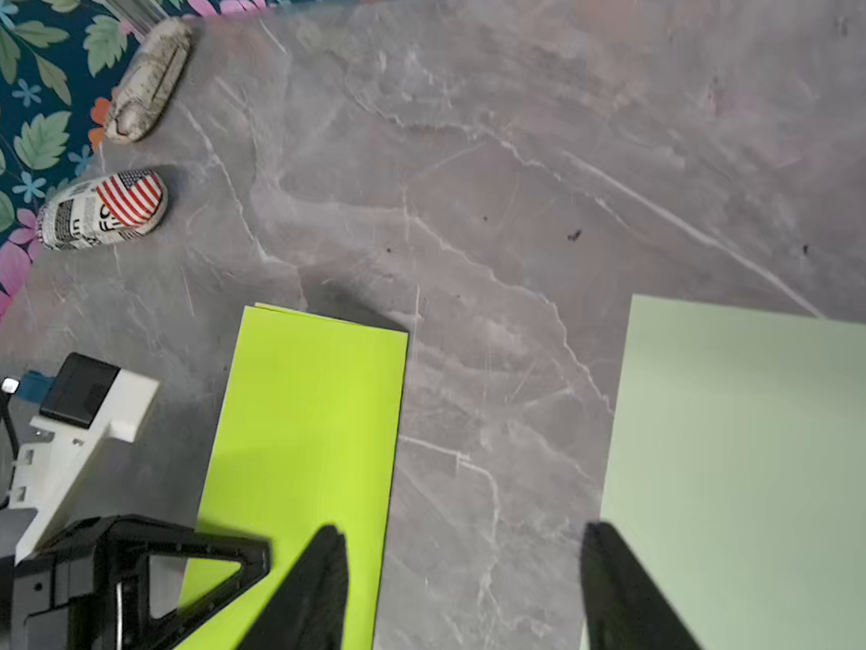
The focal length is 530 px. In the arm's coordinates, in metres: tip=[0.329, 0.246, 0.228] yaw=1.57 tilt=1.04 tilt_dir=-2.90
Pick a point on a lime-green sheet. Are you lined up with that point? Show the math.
Lime-green sheet: pixel (305, 442)
Spot straight below the gripper: (610, 575)
Gap right in the image ≈ -0.171 m
Gap up in the image ≈ 0.066 m
Image right, in the arm's axes = (cos(yaw), sin(yaw)) = (cos(1.57), sin(1.57)) = (0.001, 1.000)
Image up, in the arm's axes = (-sin(yaw), cos(yaw)) = (-1.000, 0.001)
Move = gap right * image right + gap up * image up = -0.171 * (0.001, 1.000) + 0.066 * (-1.000, 0.001) = (-0.066, -0.171) m
Goal = tip + move = (0.329, 0.246) + (-0.066, -0.171) = (0.263, 0.075) m
Length of the move = sqrt((-0.066)^2 + (-0.171)^2) = 0.183 m
Lined up (within 0.02 m)? 0.183 >= 0.02, so no
